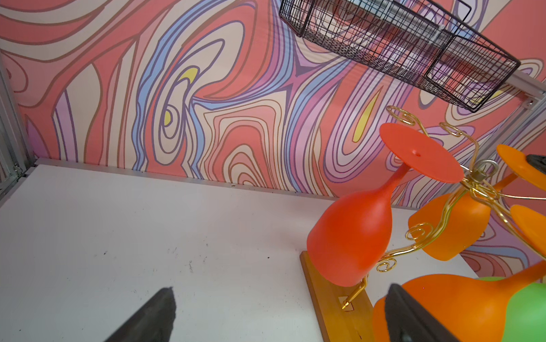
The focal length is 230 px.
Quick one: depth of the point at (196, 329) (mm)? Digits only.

343

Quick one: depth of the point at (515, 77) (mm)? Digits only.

575

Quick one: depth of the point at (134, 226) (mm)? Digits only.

433

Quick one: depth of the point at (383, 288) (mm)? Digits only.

514

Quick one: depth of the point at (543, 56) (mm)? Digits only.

577

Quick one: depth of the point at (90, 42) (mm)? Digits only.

399

